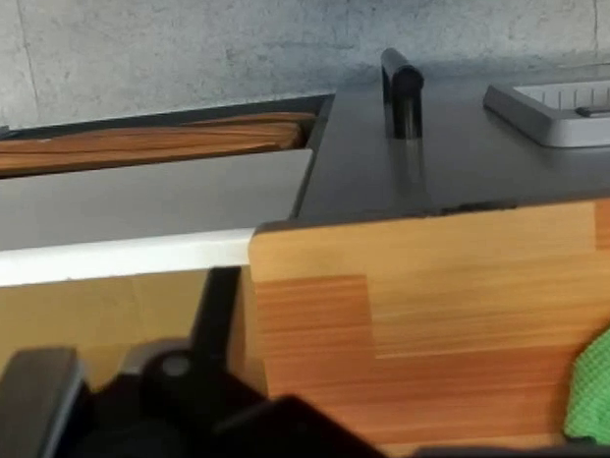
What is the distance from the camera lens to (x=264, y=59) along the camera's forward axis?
72.3 cm

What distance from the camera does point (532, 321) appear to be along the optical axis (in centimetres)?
22.8

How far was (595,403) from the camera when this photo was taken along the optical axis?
0.703 ft

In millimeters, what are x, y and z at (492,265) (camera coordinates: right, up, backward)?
(59, -11, -224)

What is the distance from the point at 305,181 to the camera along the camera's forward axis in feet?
0.947

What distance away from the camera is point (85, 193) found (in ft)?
1.117

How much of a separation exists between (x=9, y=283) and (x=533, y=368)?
0.592 feet

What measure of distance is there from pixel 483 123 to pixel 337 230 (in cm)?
17.5

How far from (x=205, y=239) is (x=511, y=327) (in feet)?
0.344

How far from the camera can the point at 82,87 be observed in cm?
75.7

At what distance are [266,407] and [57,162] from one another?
1.341 ft

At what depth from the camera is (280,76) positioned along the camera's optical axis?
0.725m

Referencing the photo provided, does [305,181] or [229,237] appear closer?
[229,237]

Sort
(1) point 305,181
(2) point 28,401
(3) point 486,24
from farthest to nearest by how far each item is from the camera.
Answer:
(3) point 486,24, (1) point 305,181, (2) point 28,401

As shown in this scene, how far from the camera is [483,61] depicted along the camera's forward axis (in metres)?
0.695

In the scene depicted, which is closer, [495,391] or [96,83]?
[495,391]

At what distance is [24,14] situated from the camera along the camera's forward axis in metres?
0.745

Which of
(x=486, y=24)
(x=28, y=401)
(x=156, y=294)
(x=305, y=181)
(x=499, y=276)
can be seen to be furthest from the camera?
(x=486, y=24)

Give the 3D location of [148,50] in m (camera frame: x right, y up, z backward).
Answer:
(-0.159, 0.182, -0.736)

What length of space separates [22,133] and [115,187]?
0.424 meters

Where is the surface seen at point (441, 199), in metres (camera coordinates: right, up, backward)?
(0.045, 0.010, -0.235)

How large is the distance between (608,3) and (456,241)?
0.550 metres

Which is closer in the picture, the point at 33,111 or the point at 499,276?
the point at 499,276
